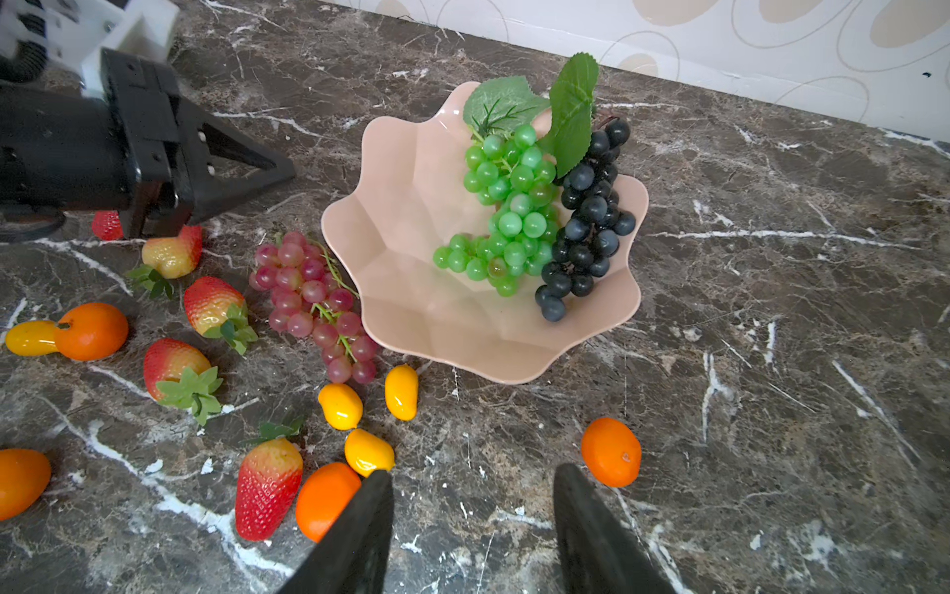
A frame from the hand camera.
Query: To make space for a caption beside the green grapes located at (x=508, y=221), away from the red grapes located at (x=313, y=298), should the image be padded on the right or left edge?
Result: right
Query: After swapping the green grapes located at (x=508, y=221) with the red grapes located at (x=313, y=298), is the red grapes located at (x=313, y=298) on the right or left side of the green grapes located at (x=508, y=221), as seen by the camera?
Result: right
